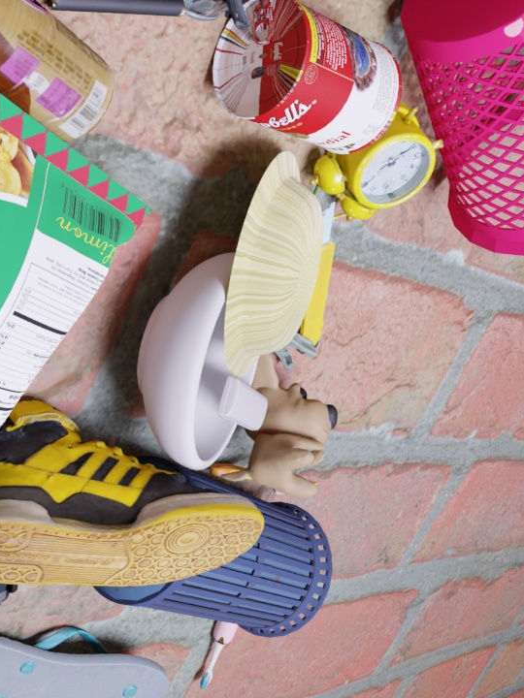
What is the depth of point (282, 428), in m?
0.786
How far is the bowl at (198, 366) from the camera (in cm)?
71.7
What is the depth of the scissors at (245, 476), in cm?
89.3
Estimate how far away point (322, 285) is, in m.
0.814
